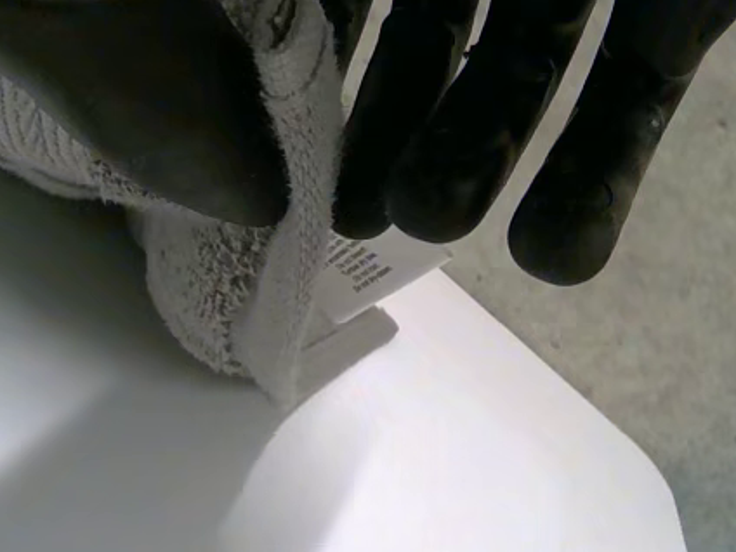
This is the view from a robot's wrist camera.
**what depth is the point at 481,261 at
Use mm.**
639 mm or so.

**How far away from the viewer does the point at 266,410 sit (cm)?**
30.6 cm from the camera.

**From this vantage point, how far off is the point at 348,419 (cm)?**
That's 34.5 cm.

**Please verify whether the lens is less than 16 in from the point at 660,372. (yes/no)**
No.

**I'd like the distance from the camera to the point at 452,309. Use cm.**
Somewhere near 58.2 cm.

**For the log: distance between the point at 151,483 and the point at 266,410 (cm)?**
About 7.9 cm.

